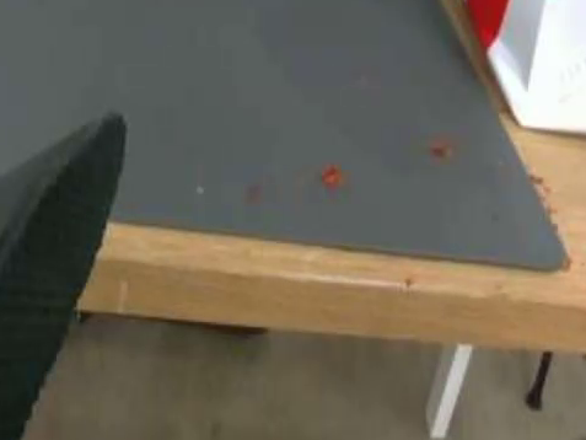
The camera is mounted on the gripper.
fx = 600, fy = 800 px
the spot at (585, 216) depth: 28.8 centimetres
camera-to-spot at (70, 74) distance: 31.5 centimetres
the spot at (421, 321) depth estimate: 24.4 centimetres
